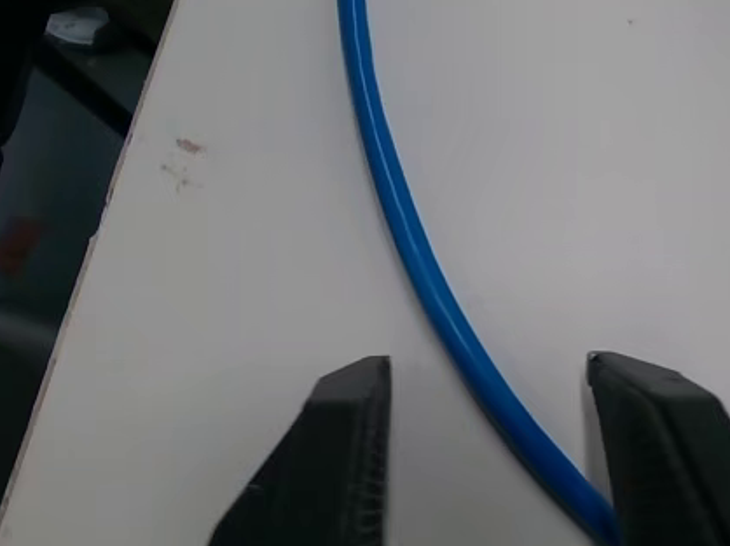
The distance between the lens and the surface at <437, 365> is 0.108 m.
The surface at <437, 365> and the surface at <194, 253> sit about 0.046 m from each other.
The distance between the lens and the surface at <236, 105> is 0.132 m.
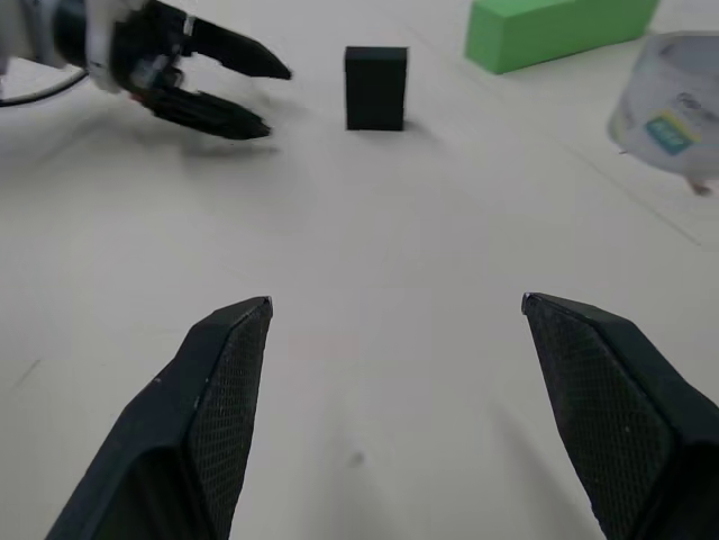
The distance between the lens and the surface at <597, 448> is 0.072 m.
The surface at <599, 484> and the surface at <347, 87> sit about 0.299 m from each other.
The distance between the lens and the surface at <347, 87> is 0.317 m.
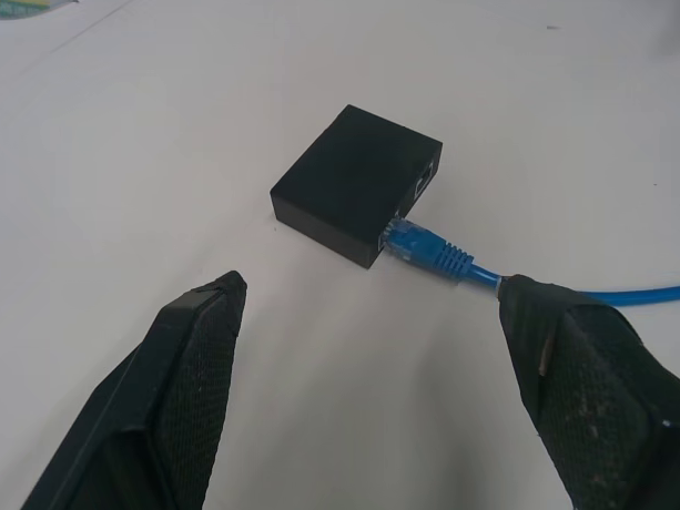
The distance between the lens and the surface at <349, 146> is 0.177 m.
The surface at <565, 371> and the surface at <676, 303> sit about 0.120 m from each other.
The distance between the lens and the surface at <368, 333> is 0.159 m.
